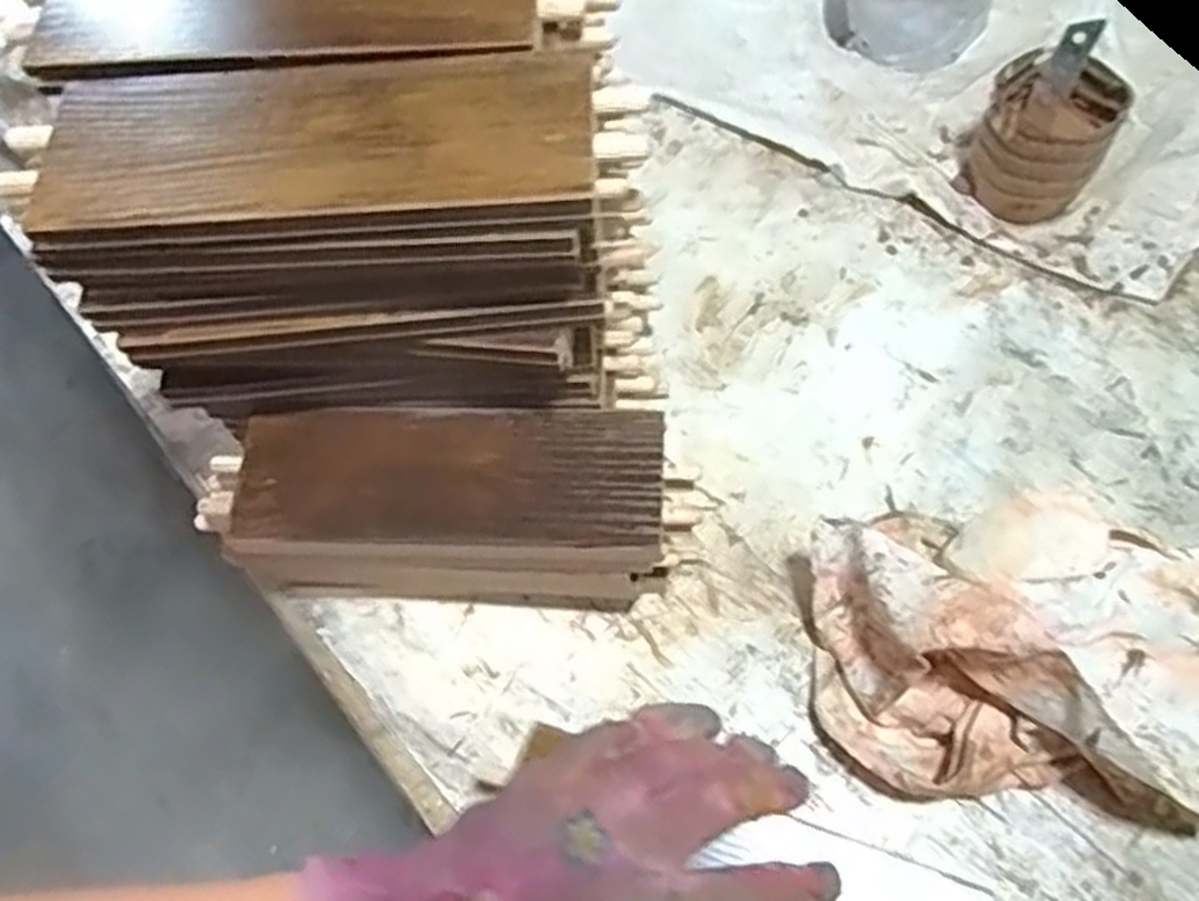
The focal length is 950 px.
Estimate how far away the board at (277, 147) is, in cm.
31.3
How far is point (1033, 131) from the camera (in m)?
0.496
